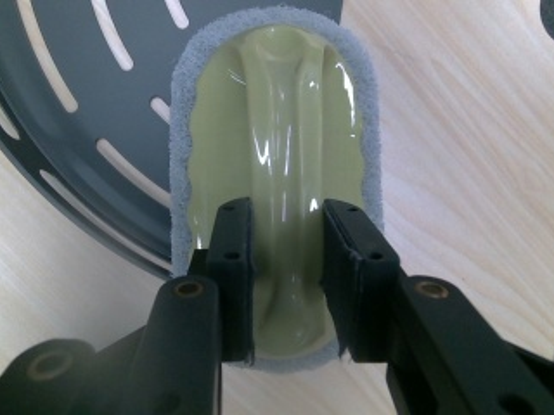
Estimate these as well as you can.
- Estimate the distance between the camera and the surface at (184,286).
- 2.8 inches, roughly.
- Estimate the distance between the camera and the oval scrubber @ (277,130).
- 3.9 inches, roughly.
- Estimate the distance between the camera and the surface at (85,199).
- 8.4 inches, roughly.
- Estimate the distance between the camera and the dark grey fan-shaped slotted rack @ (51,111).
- 8.2 inches, roughly.
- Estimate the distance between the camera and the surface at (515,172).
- 9.8 inches, roughly.
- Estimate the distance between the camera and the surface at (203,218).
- 5.1 inches, roughly.
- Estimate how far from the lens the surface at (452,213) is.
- Around 9.8 inches.
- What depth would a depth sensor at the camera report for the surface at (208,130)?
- I'd say 4.7 inches.
